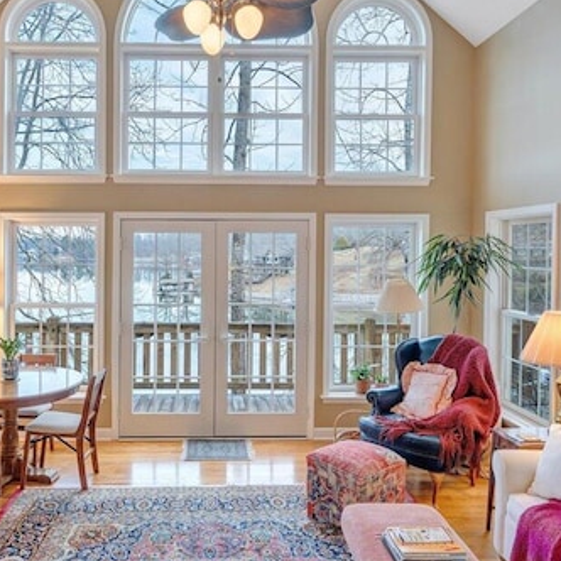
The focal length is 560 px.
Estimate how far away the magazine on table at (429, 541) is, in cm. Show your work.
Edges: (386, 543), (462, 543)
Actual size ≈ 32.7 cm
Size in the image = 462 − 386 = 76 px
Depth = focal length × actual size ÷ size in the image = 560 × 32.7 ÷ 76 = 240.9 cm
